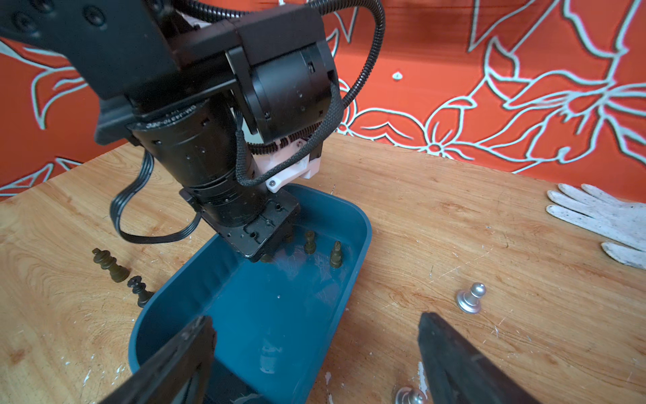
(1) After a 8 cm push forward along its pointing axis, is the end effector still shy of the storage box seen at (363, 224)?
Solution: Yes
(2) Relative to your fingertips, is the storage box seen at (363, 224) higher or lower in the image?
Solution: The storage box seen at (363, 224) is higher in the image.
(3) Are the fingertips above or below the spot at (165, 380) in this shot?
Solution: The fingertips appear above the spot at (165, 380) in the shot.
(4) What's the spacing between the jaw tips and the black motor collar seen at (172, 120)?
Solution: The black motor collar seen at (172, 120) is 12.8 cm away.
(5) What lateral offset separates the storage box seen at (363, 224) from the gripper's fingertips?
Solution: 5.8 cm to the right or so.
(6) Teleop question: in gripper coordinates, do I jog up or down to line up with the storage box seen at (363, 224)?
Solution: In the end effector's frame, pointing straight at the storage box seen at (363, 224) requires the gripper to move down.
